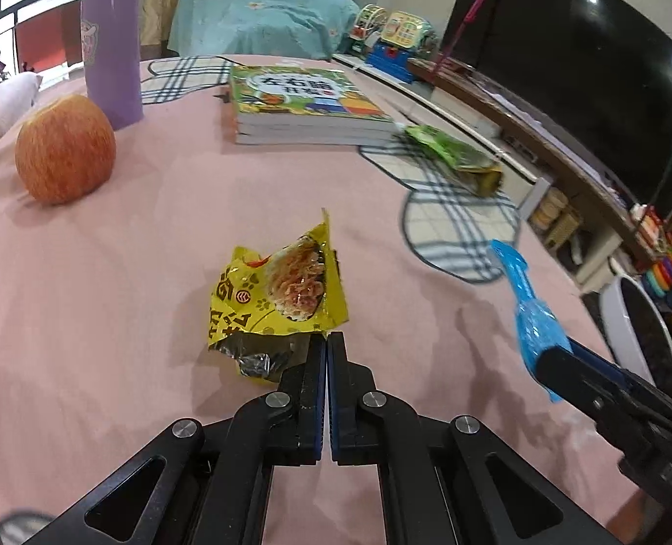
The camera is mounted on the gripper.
The estimated depth of the spot at pixel (215, 313) from the camera is 4.6 inches.
The 3D distance between the pink bedspread at (117, 286) and the spot at pixel (119, 368) comes to 1.9 inches.
Of the spot at pixel (125, 413) and the spot at pixel (344, 37), the one sitting further away is the spot at pixel (344, 37).
As for the spot at pixel (477, 328) and the pink bedspread at (117, 286), the farther away is the spot at pixel (477, 328).
